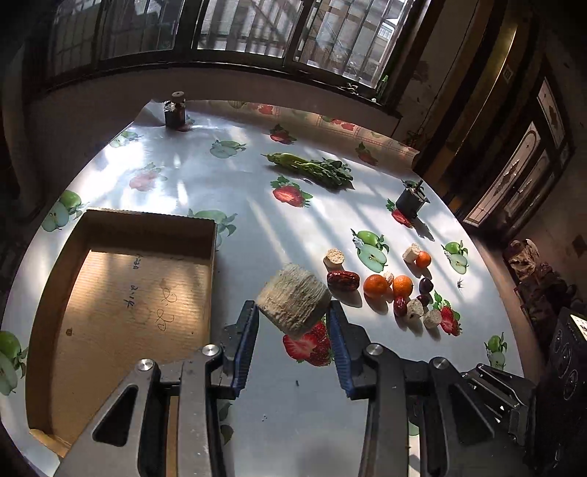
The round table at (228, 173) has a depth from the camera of 39.5 cm.
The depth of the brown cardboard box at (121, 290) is 20.2 cm.
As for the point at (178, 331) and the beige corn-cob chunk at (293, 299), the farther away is the point at (178, 331).
